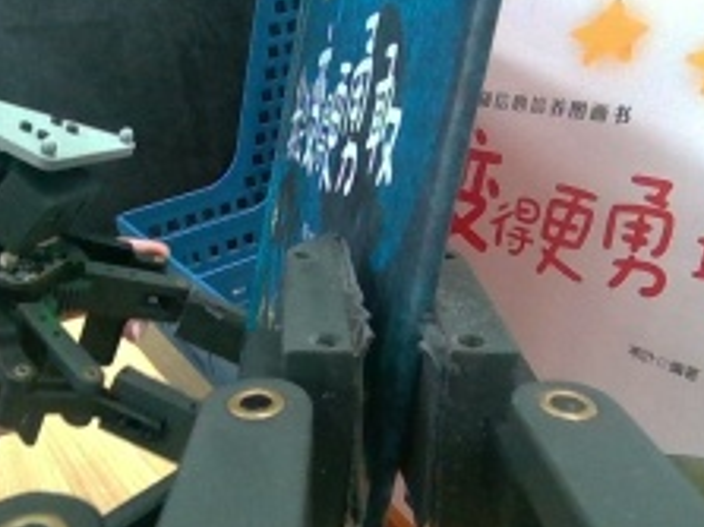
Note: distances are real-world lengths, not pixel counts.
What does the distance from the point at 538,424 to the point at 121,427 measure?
0.192 meters

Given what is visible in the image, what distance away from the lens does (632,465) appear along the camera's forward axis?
65 millimetres

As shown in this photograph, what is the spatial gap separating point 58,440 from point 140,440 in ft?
0.821

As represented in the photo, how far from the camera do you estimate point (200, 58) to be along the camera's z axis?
1303 mm

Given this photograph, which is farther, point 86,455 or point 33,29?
point 33,29

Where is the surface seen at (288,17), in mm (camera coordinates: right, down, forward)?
(-56, -216, 597)

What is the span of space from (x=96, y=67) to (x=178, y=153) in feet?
0.731

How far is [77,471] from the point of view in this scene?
41.6cm

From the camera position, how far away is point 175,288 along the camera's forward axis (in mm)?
296

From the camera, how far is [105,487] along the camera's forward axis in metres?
0.401

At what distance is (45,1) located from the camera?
113.2 centimetres

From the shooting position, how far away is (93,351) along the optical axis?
0.970 ft

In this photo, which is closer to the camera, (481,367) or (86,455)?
(481,367)

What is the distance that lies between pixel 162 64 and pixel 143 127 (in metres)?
0.124

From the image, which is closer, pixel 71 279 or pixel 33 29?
pixel 71 279

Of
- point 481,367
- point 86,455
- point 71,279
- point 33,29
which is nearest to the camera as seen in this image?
point 481,367

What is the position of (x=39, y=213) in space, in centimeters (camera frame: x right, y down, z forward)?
(-11.7, -1.9, 25.0)

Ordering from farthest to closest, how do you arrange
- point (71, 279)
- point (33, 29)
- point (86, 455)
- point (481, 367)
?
1. point (33, 29)
2. point (86, 455)
3. point (71, 279)
4. point (481, 367)

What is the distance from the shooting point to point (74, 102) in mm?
1198

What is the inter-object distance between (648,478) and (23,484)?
42.9cm

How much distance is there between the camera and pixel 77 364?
9.00 inches

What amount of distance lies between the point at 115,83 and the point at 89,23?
0.111 meters

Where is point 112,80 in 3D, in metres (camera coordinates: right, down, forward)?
(-0.439, -0.335, 1.223)
